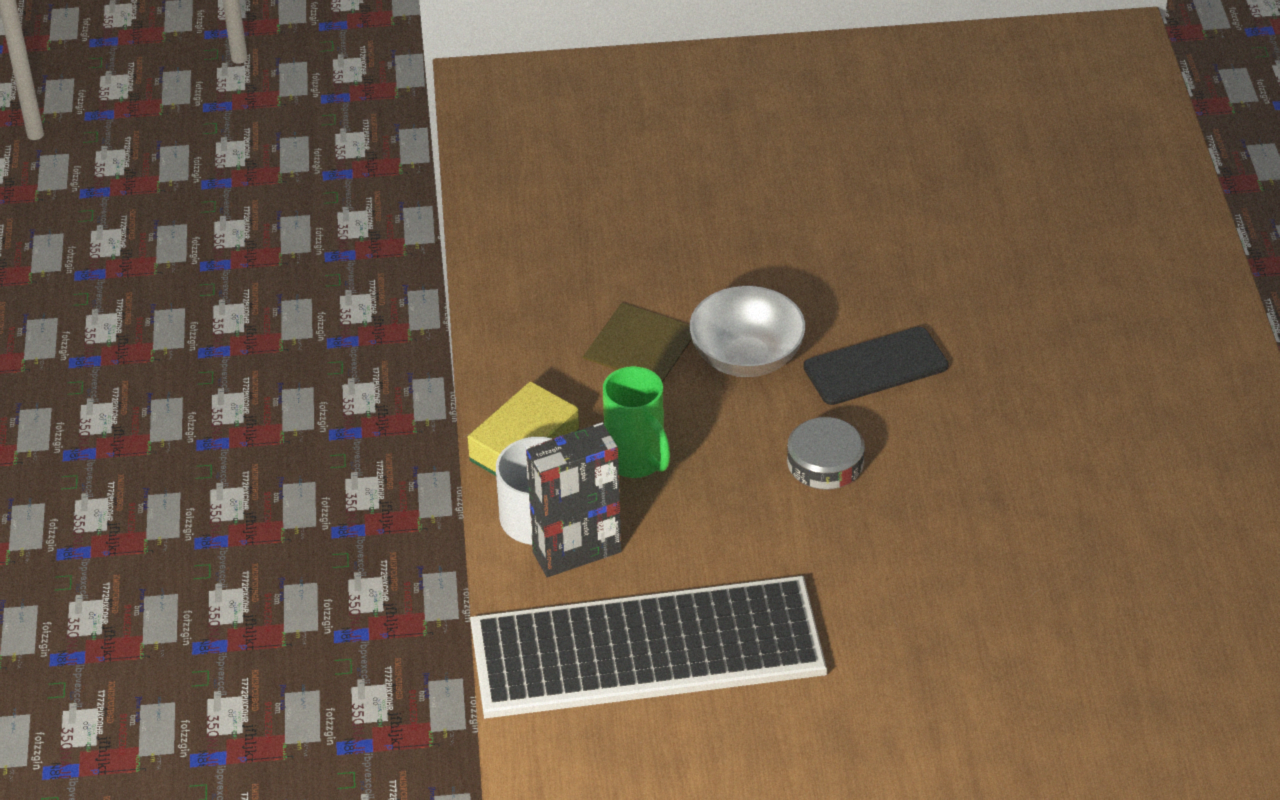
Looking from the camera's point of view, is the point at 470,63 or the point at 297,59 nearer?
the point at 470,63

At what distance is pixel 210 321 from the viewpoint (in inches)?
181.21

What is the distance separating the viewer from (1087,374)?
335.3cm

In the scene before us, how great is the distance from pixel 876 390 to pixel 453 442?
120.8 centimetres

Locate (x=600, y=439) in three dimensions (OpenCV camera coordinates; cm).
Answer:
(-4.1, 4.1, 306.4)

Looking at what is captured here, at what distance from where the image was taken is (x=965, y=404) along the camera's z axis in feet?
10.902

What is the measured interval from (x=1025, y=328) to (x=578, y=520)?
63.1 cm

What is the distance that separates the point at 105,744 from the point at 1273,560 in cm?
168.4

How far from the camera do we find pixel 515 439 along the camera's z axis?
10.633ft

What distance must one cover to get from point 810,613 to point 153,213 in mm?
2026

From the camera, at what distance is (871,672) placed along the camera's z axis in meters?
3.050

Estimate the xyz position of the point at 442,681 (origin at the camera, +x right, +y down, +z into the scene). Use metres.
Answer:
(-0.275, 0.392, 4.082)

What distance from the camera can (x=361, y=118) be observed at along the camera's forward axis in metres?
4.946

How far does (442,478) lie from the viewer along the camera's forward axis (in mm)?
4356

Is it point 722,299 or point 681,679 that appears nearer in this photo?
point 681,679

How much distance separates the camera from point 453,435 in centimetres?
441.8

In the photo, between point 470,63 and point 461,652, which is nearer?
point 470,63
